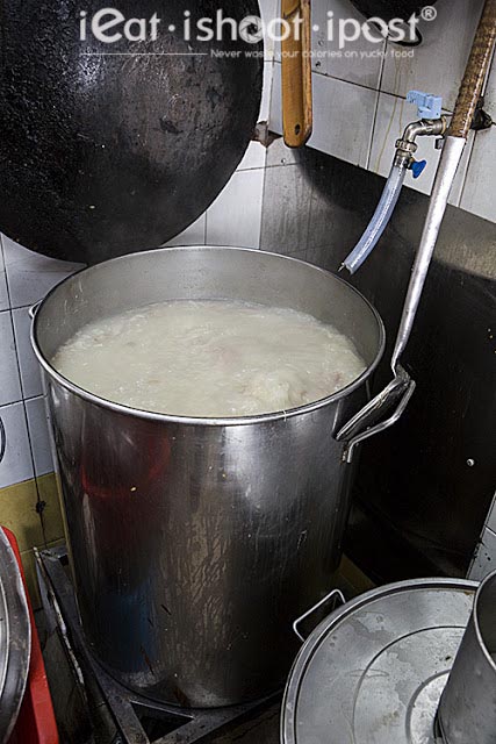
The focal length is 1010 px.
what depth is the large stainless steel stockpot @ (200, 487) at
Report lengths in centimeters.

around 126.5 centimeters

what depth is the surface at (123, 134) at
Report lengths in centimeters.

around 148.3 centimeters

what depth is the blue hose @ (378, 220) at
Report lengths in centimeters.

around 143.0 centimeters

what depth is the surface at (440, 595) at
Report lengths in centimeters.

around 129.0 centimeters

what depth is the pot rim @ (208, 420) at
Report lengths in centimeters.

around 119.7 centimeters

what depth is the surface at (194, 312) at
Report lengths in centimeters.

around 163.2 centimeters

